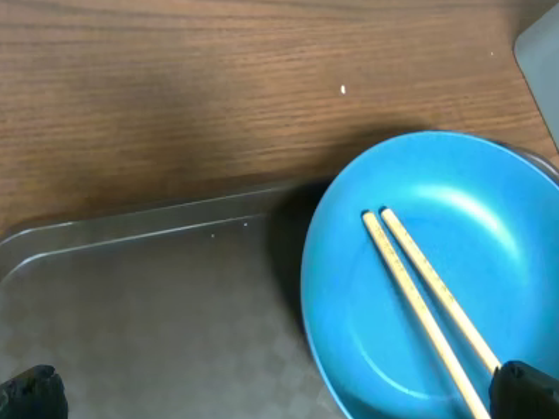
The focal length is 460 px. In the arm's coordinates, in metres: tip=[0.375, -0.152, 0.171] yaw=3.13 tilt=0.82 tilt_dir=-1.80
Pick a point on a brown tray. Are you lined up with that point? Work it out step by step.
Brown tray: at (140, 298)
Going straight down, the gripper lands at: (198, 386)
Error right in the image ≈ -0.037 m
Error up in the image ≈ 0.047 m
Image right, in the arm's axes = (cos(yaw), sin(yaw)) = (cos(3.13), sin(3.13)) = (-1.000, 0.012)
Image up, in the arm's axes = (-sin(yaw), cos(yaw)) = (-0.012, -1.000)
Move = error right × image right + error up × image up = -0.037 × (-1.000, 0.012) + 0.047 × (-0.012, -1.000) = (0.036, -0.047) m
Goal = tip + move = (0.375, -0.152) + (0.036, -0.047) = (0.411, -0.199) m
Distance to move = √(0.036² + (-0.047)²) = 0.059 m
Lined up (within 0.02 m)? 0.059 ≥ 0.02, so no
